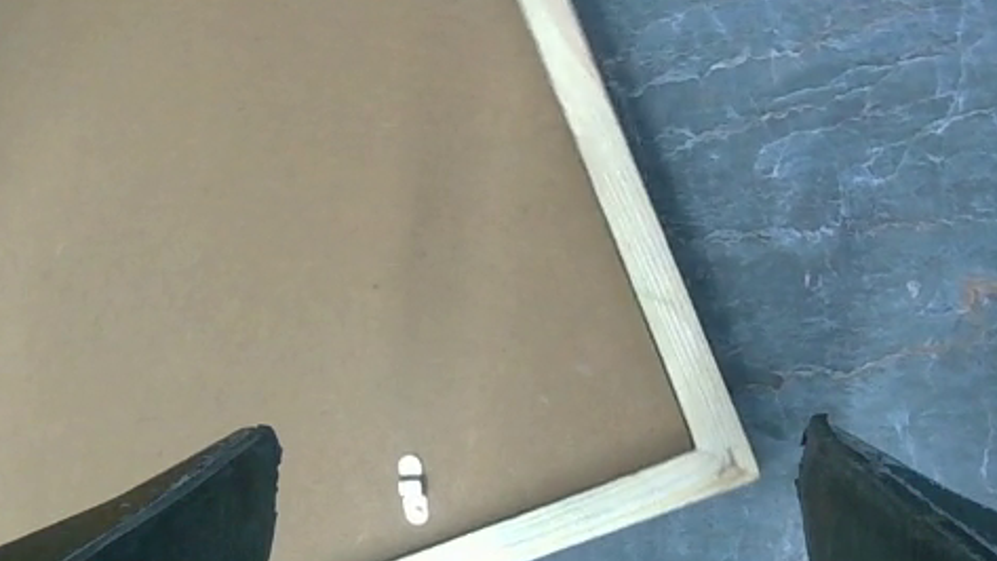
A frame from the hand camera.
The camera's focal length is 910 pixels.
1. Is the gripper more to the left than the board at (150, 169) is? (yes/no)
no
2. Along the approach vector, what's the offset from the TCP to the board?
about 187 mm
